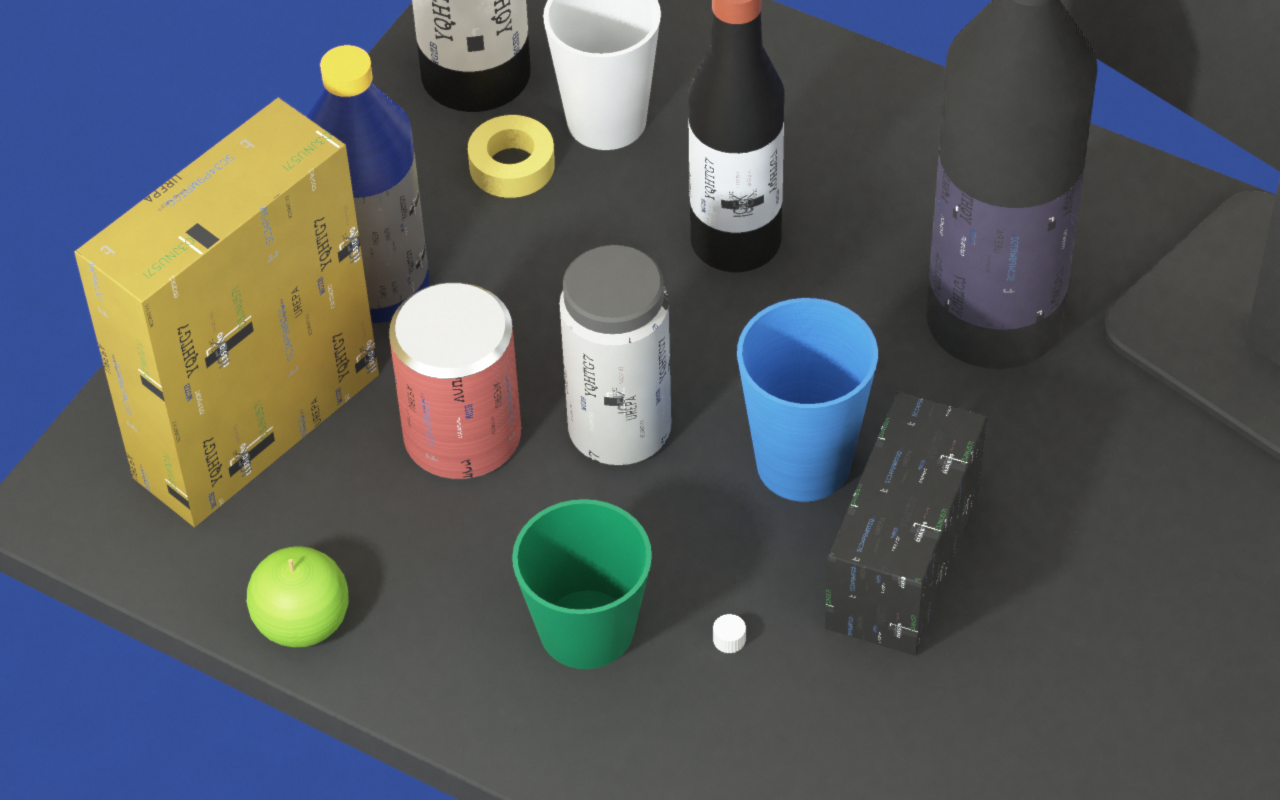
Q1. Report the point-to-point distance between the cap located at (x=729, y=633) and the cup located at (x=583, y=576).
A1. approx. 0.3 feet

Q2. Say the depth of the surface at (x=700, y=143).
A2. approx. 6.3 feet

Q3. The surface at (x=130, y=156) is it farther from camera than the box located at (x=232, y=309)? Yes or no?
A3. yes

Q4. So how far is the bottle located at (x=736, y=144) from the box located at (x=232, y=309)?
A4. approx. 1.1 feet

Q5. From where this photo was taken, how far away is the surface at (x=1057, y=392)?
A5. approx. 6.4 feet

